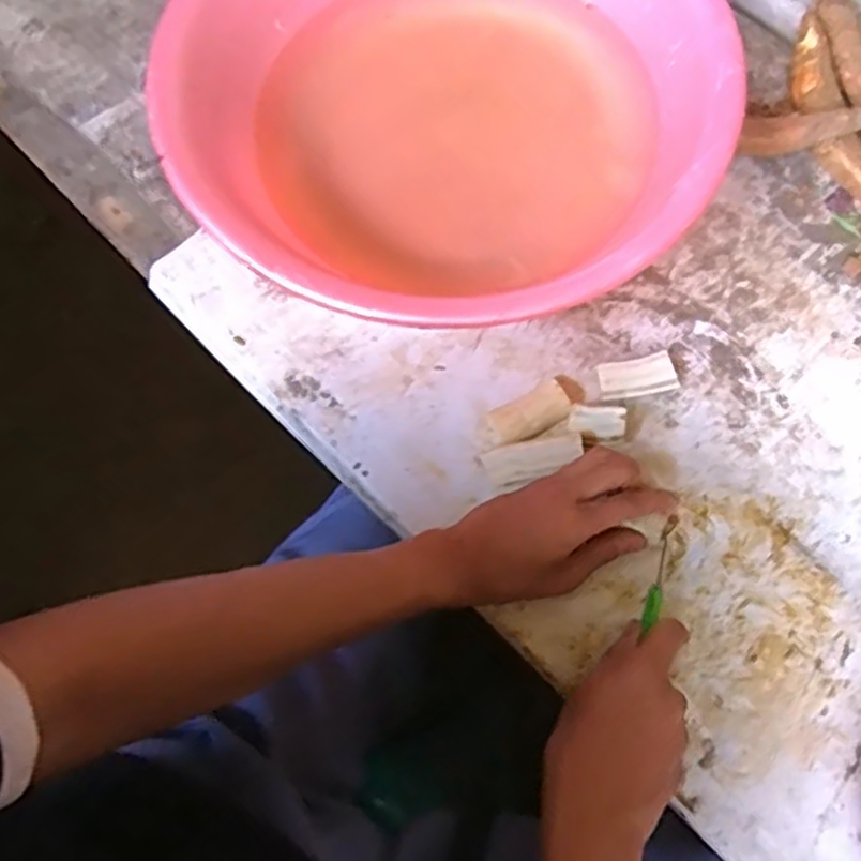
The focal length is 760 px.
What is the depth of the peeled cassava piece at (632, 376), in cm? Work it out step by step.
Edges: (597, 385), (675, 368)
Real size ~ 6.0 cm
Size in pixels = sqrt((675 - 597)**2 + (385 - 368)**2) = 80 px
Distance from the camera = focal length * real size / size in pixels = 760 * 6.0 / 80 = 57.0 cm
